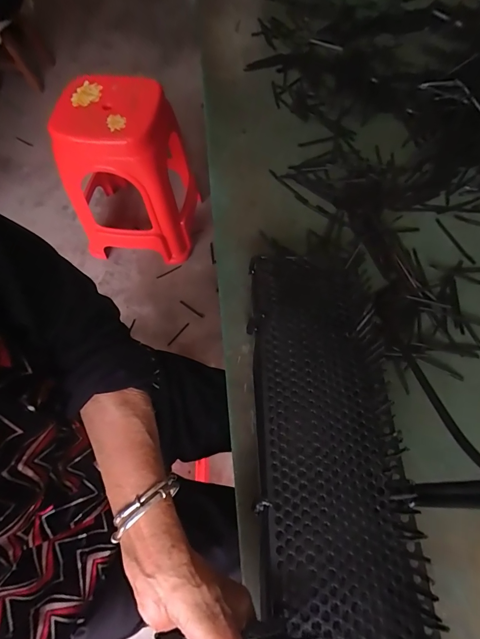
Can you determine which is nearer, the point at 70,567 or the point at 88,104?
the point at 70,567

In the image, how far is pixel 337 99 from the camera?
0.735 m

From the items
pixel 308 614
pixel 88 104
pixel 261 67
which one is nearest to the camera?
pixel 308 614

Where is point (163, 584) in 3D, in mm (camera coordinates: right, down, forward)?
(-56, 194, 252)

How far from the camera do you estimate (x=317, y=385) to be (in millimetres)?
395

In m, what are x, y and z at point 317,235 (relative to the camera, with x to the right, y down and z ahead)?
(0.135, -0.146, 0.597)

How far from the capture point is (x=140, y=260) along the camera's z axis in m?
1.304

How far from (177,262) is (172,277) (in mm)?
68

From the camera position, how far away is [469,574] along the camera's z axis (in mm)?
375

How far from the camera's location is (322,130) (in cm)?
71.0

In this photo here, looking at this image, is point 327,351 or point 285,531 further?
point 327,351

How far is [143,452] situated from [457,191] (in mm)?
661

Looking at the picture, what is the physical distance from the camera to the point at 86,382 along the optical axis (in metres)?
0.322

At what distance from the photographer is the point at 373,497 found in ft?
1.135

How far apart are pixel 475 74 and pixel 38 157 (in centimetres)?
186.1

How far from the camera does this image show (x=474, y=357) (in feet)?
1.622

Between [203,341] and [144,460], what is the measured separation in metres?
0.853

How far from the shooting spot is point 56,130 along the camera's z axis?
924mm

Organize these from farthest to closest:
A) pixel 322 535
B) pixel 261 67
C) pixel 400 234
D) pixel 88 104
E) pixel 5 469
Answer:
pixel 88 104, pixel 261 67, pixel 400 234, pixel 322 535, pixel 5 469

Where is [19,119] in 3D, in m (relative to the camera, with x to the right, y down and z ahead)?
(-1.120, -1.018, 1.747)

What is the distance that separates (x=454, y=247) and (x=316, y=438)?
426mm

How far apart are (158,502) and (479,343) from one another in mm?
486

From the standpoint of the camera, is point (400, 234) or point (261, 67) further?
point (261, 67)
